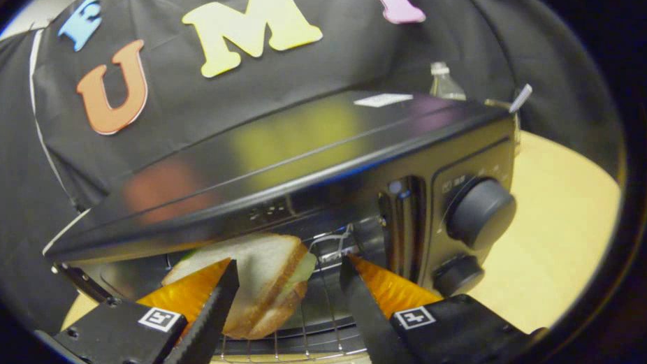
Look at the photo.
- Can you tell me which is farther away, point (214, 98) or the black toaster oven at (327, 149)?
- point (214, 98)
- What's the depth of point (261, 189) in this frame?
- 7.7 cm
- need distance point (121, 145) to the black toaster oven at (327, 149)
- 70.4 cm
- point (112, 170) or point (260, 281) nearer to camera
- point (260, 281)
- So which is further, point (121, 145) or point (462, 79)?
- point (462, 79)
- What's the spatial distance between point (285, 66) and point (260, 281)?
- 56.0 cm
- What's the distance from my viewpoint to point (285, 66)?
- 50.7 cm
